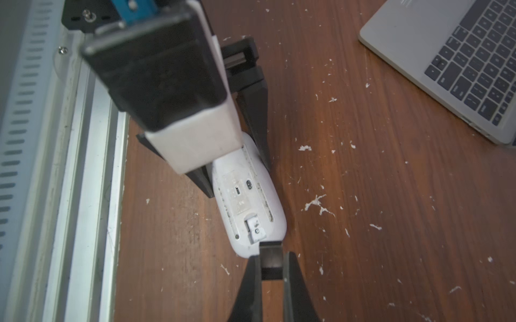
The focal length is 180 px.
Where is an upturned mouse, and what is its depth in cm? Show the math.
Location: (248, 192)
Opposite edges: (217, 204), (273, 185)
Size in the image = √((273 − 217)² + (204 − 185)²) = 59 px
Real size ≈ 5.5 cm
Depth = focal length × real size / size in the image = 180 × 5.5 / 59 = 16.8 cm
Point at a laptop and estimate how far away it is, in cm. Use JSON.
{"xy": [418, 56], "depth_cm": 22.6}
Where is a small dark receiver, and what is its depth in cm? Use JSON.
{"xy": [270, 257], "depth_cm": 8.6}
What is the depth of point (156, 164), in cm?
19.8
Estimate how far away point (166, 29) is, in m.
0.051
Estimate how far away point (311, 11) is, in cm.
25.2
